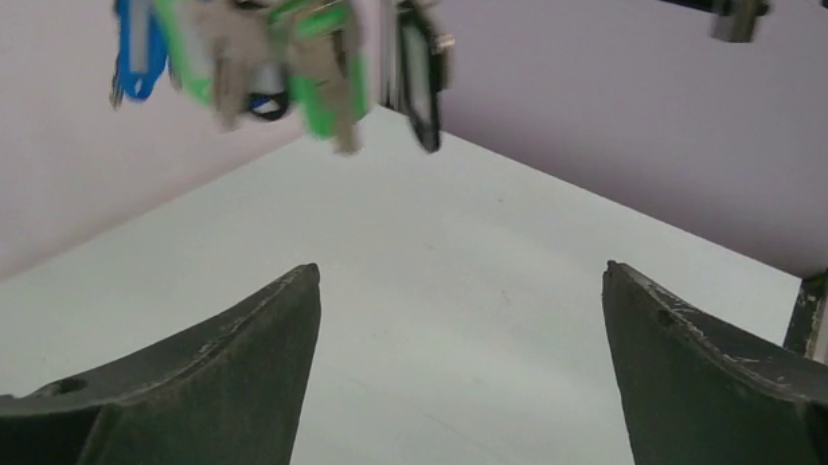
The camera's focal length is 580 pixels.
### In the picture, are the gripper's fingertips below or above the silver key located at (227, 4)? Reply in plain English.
The gripper's fingertips appear below the silver key located at (227, 4) in the picture.

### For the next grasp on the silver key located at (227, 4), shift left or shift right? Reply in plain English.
The silver key located at (227, 4) is positioned to the gripper's left.

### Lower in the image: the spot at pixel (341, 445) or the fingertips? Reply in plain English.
The spot at pixel (341, 445) is lower in the image.

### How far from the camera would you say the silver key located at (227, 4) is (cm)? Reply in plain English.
The silver key located at (227, 4) is at a depth of 16.9 cm.

